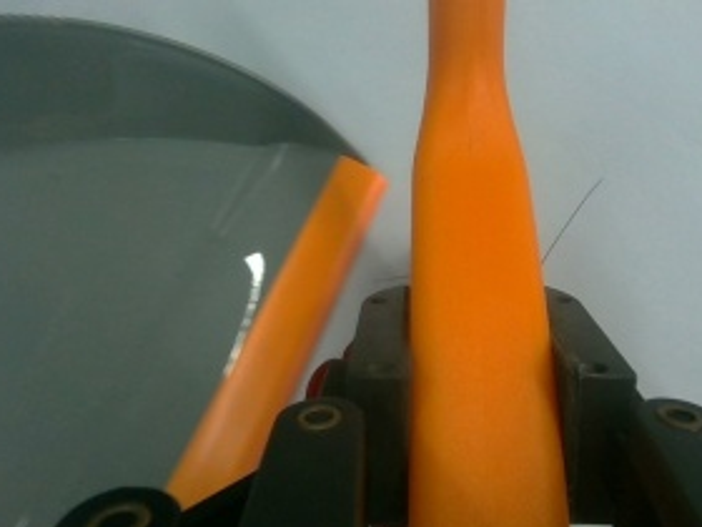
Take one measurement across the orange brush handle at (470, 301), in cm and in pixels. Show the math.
Real size ≈ 2.2 cm
Edges: (411, 304), (542, 299)
Size in pixels = √((542 - 411)² + (304 - 299)²) = 131 px
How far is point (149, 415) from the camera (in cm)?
14.1
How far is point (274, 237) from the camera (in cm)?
16.8
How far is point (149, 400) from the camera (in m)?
0.143
